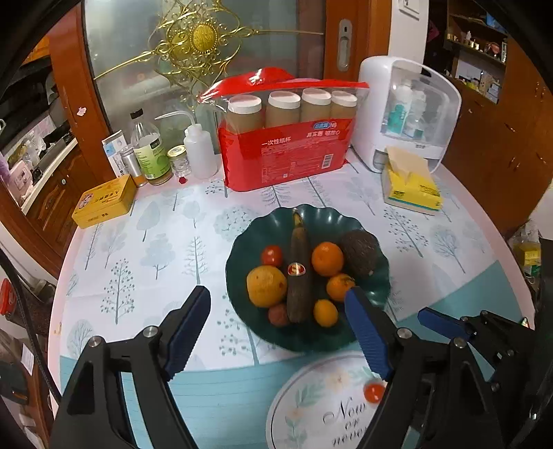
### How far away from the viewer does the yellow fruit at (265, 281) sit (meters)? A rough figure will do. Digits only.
0.26

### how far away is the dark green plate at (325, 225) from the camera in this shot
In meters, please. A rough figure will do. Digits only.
0.36

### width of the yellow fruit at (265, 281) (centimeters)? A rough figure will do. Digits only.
5

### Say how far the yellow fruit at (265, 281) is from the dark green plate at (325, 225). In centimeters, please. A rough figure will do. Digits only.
16

